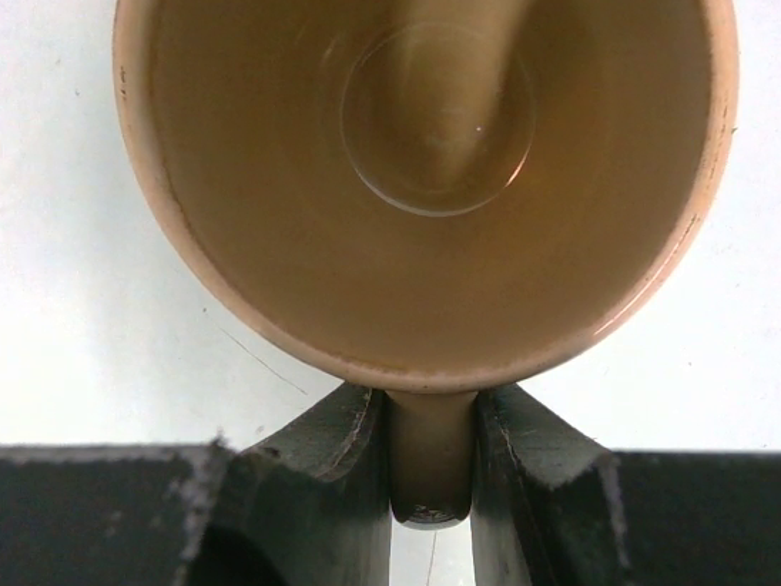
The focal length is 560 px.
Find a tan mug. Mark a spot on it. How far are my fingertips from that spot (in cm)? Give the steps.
Where the fingertips would meet: at (430, 354), depth: about 14.9 cm
Tan mug: at (426, 287), depth: about 12.3 cm
Ahead = object depth - fingertip depth = 12.3 - 14.9 = -2.6 cm
Right of the fingertips: about -0.1 cm
Down from the fingertips: about -1.8 cm
Total distance = sqrt(ahead^2 + right^2 + down^2) = sqrt((-2.6)^2 + (-0.1)^2 + (-1.8)^2) = 3.2 cm
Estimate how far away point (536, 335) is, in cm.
9.7
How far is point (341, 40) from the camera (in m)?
0.134
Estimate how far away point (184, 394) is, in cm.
18.6
